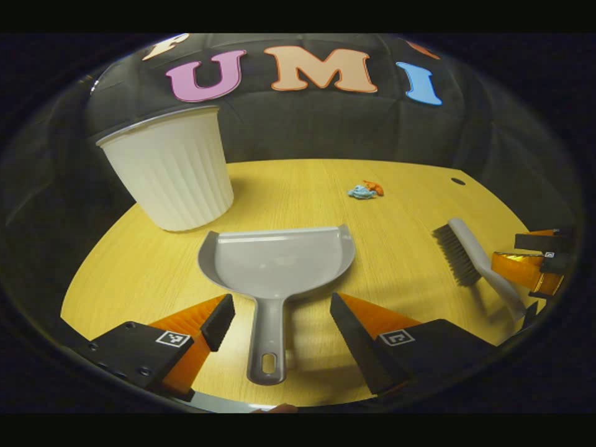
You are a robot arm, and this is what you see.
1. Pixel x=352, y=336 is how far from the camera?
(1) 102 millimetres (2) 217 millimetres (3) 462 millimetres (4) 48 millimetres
(1)
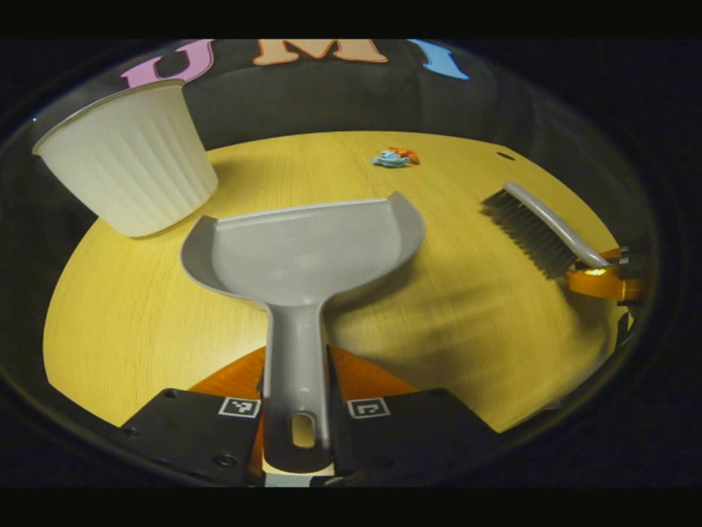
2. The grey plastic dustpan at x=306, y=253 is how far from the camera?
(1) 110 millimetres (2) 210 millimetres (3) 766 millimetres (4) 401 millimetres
(2)
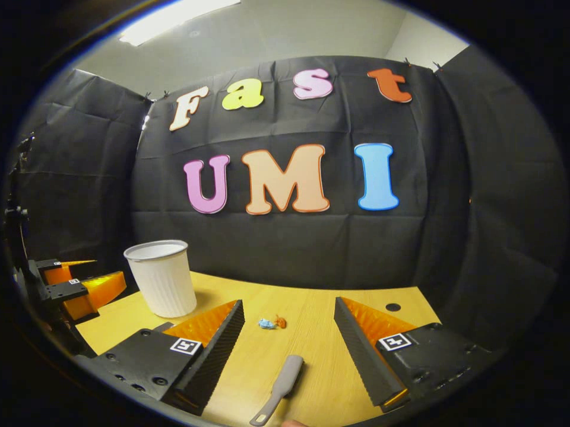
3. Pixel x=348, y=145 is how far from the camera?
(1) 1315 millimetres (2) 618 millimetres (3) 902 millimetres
(2)
